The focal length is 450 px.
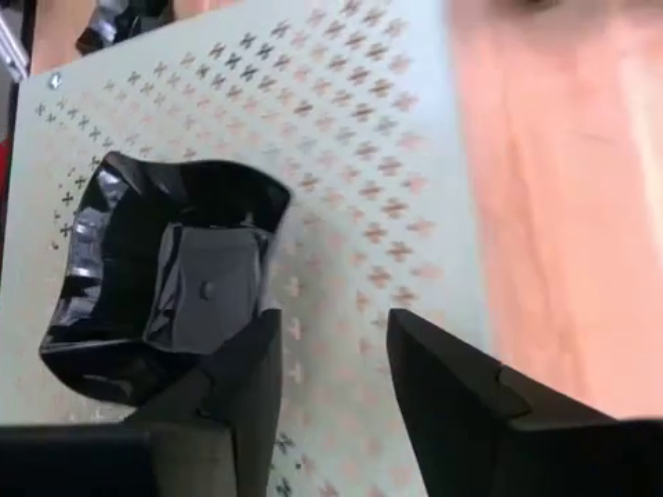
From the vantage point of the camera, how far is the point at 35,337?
204 millimetres

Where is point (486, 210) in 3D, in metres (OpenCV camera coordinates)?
(0.100, -0.025, 0.298)

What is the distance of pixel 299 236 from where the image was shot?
0.166 metres

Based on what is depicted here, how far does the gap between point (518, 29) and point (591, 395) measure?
24.1cm

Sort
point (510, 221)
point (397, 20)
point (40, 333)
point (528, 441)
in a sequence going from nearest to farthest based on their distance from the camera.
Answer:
1. point (528, 441)
2. point (397, 20)
3. point (40, 333)
4. point (510, 221)

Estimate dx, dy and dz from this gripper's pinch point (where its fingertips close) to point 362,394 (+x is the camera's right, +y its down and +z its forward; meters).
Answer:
(0.008, 0.030, 0.040)

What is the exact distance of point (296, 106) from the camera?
178 millimetres

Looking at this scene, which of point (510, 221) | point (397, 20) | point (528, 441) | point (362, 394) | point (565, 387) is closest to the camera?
point (528, 441)

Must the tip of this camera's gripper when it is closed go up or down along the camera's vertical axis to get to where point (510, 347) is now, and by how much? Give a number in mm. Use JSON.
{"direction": "down", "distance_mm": 41}

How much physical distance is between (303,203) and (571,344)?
7.68 inches

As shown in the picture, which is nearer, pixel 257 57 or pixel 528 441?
pixel 528 441

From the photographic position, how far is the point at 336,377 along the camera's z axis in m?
0.153

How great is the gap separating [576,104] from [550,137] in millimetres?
26

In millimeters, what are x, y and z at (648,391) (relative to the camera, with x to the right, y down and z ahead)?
(172, 78, 255)

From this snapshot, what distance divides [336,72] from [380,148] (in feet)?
0.129

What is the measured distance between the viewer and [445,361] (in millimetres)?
77

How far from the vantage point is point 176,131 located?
0.654 feet

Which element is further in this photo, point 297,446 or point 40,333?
point 40,333

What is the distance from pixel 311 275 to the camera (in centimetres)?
16.1

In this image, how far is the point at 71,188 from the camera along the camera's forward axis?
0.216 meters

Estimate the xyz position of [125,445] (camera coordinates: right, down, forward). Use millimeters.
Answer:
(-16, 15, 33)

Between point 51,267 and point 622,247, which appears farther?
point 622,247

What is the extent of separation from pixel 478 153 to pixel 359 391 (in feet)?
0.695

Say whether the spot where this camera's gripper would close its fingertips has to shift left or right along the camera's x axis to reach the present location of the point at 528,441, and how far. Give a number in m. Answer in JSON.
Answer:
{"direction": "right", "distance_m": 0.021}

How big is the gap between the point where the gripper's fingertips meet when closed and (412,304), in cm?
4.6

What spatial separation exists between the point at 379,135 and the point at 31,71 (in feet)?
1.625

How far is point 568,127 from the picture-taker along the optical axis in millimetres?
294
